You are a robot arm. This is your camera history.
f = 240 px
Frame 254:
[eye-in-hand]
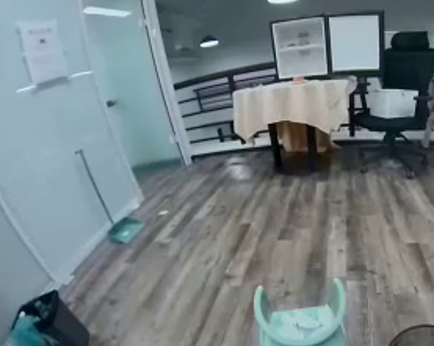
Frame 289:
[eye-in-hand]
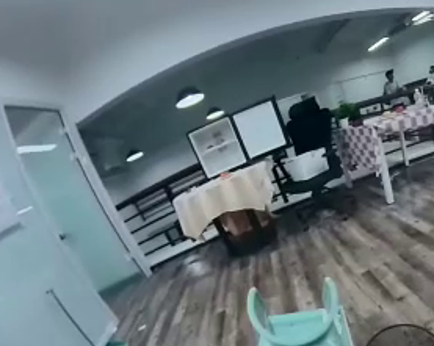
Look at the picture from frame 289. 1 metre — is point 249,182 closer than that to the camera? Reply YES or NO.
NO.
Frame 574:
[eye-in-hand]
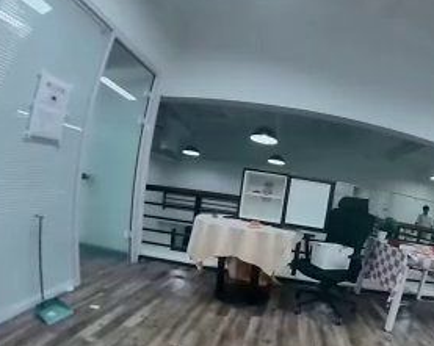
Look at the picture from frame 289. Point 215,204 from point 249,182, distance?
I get 0.32 metres.
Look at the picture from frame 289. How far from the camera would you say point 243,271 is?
1.88 metres.
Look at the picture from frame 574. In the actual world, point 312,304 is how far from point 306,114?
Around 2.24 metres.
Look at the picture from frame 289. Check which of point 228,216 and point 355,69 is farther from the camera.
I think point 355,69.
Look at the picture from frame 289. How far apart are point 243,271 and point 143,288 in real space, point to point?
That's roughly 1.45 metres.
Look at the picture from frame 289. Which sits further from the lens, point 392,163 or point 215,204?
Farther: point 392,163
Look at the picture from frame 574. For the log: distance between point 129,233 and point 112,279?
0.72 metres
